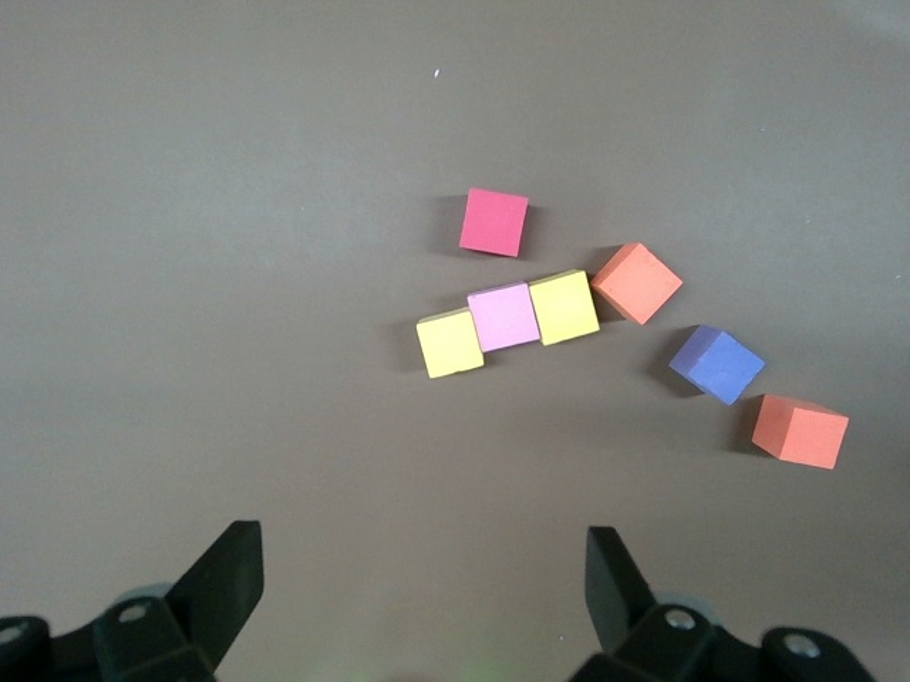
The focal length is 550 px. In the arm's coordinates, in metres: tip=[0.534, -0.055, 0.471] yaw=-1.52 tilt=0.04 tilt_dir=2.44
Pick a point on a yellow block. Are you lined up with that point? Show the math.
Yellow block: at (450, 344)
Spot straight below the gripper: (460, 360)
Offset right in the image ≈ -0.011 m
Offset up in the image ≈ 0.017 m
Image right, in the arm's axes = (cos(yaw), sin(yaw)) = (cos(-1.52), sin(-1.52)) = (0.051, -0.999)
Image up, in the arm's axes = (-sin(yaw), cos(yaw)) = (0.999, 0.051)
Move = offset right * image right + offset up * image up = -0.011 * (0.051, -0.999) + 0.017 * (0.999, 0.051) = (0.016, 0.012) m
Target = tip + move = (0.534, -0.055) + (0.016, 0.012) = (0.550, -0.043) m
Distance to move = sqrt(0.016^2 + 0.012^2) = 0.02000 m
Lined up (within 0.02 m)? 0.02000 >= 0.02, so no
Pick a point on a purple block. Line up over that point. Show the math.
Purple block: at (504, 311)
Spot straight below the gripper: (460, 360)
Offset right in the image ≈ 0.046 m
Offset up in the image ≈ 0.050 m
Image right, in the arm's axes = (cos(yaw), sin(yaw)) = (cos(-1.52), sin(-1.52)) = (0.051, -0.999)
Image up, in the arm's axes = (-sin(yaw), cos(yaw)) = (0.999, 0.051)
Move = offset right * image right + offset up * image up = 0.046 * (0.051, -0.999) + 0.050 * (0.999, 0.051) = (0.052, -0.043) m
Target = tip + move = (0.534, -0.055) + (0.052, -0.043) = (0.586, -0.098) m
Distance to move = sqrt(0.052^2 + (-0.043)^2) = 0.067 m
Already lined up (within 0.02 m)? 0.067 >= 0.02, so no
